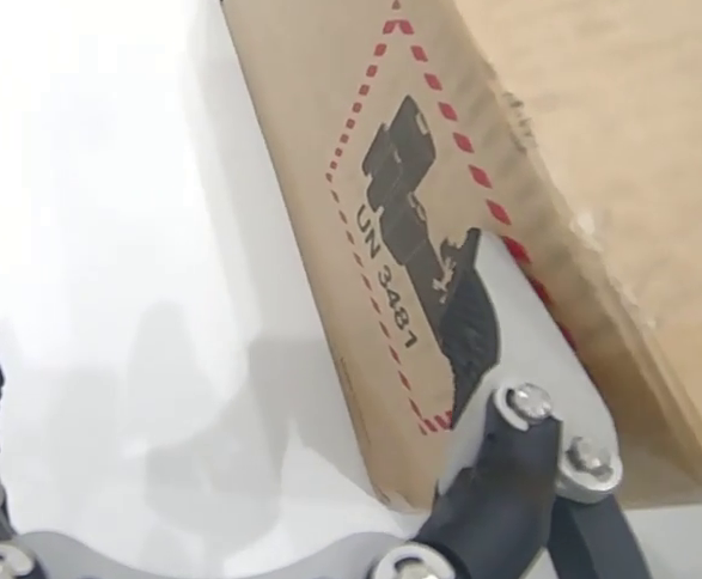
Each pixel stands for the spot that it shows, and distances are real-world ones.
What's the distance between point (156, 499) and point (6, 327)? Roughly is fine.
Estimated: 10 cm.
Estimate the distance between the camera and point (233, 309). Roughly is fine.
Somewhere near 25 cm.
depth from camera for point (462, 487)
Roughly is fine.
It's about 8 cm away.
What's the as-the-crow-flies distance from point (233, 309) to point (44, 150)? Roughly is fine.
About 12 cm, straight-line.
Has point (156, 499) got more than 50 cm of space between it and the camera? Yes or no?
No
